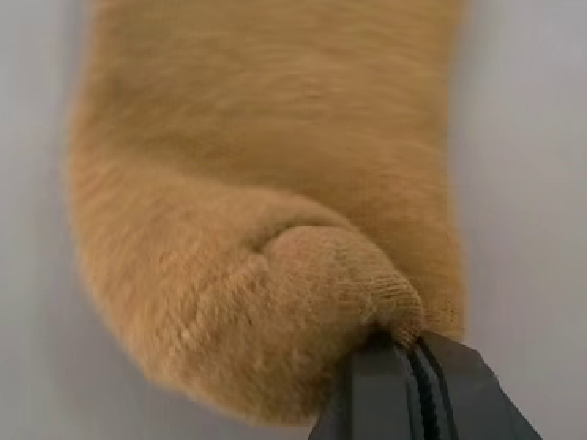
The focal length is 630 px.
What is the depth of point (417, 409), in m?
0.07
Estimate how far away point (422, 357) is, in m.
0.08
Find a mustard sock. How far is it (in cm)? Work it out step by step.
Pixel: (267, 160)
Edges: (68, 167), (445, 175)
Apparent size = √((445 - 68)² + (175 - 167)²) = 377 px
Physical size ≈ 7.4 cm
Depth = focal length × physical size / apparent size = 630 × 7.4 / 377 = 12.4 cm
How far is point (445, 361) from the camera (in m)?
0.08
